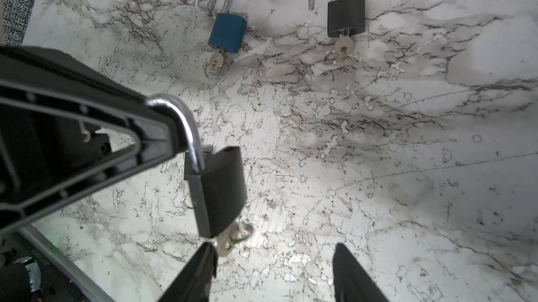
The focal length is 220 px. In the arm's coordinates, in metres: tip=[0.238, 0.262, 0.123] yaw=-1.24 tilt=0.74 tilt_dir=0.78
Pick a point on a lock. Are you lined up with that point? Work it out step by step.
Lock: pixel (227, 33)
Going straight down, the gripper lands at: (320, 214)
Error right in the image ~ -0.087 m
Error up in the image ~ 0.171 m
Image right, in the arm's axes = (cos(yaw), sin(yaw)) = (cos(-1.24), sin(-1.24)) = (0.325, -0.946)
Image up, in the arm's axes = (-sin(yaw), cos(yaw)) = (0.946, 0.325)
Move = error right * image right + error up * image up = -0.087 * (0.325, -0.946) + 0.171 * (0.946, 0.325) = (0.133, 0.138) m
Target = tip + move = (0.238, 0.262) + (0.133, 0.138) = (0.371, 0.400) m
Length of the move = sqrt(0.133**2 + 0.138**2) = 0.192 m
Lined up (within 0.02 m)? 0.192 >= 0.02, so no
